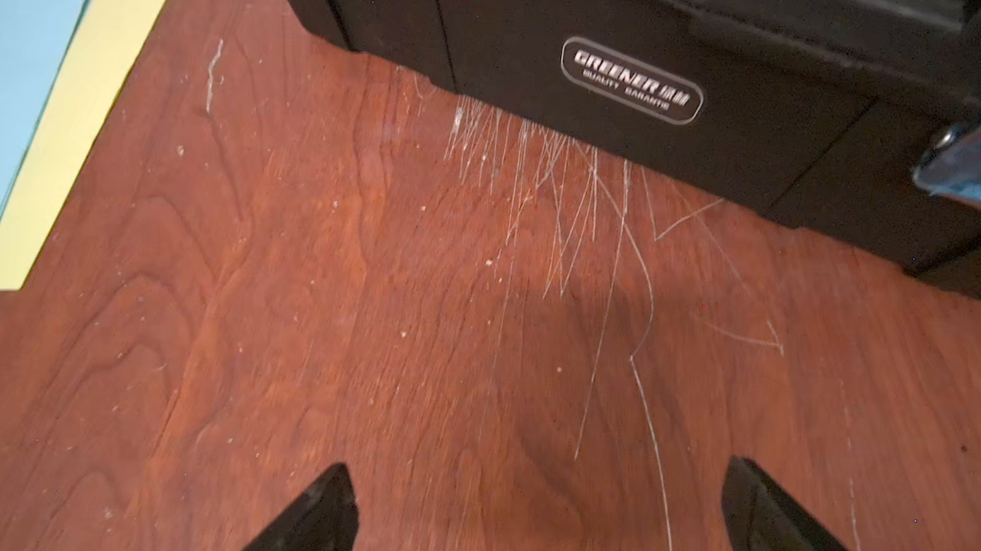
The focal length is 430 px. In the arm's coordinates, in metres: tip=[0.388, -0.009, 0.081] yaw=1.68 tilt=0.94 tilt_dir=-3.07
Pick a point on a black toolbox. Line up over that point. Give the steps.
Black toolbox: at (615, 5)
Where the gripper would land: (534, 483)
Gap right in the picture ≈ 0.022 m
Gap up in the picture ≈ 0.132 m
Picture right, in the arm's axes = (cos(yaw), sin(yaw)) = (cos(1.68), sin(1.68)) = (-0.109, 0.994)
Picture up, in the arm's axes = (-sin(yaw), cos(yaw)) = (-0.994, -0.109)
Move = gap right × picture right + gap up × picture up = 0.022 × (-0.109, 0.994) + 0.132 × (-0.994, -0.109) = (-0.134, 0.007) m
Target = tip + move = (0.388, -0.009) + (-0.134, 0.007) = (0.254, -0.002) m
Length of the move = √((-0.134)² + 0.007²) = 0.134 m
Already lined up (within 0.02 m)? 0.134 ≥ 0.02, so no
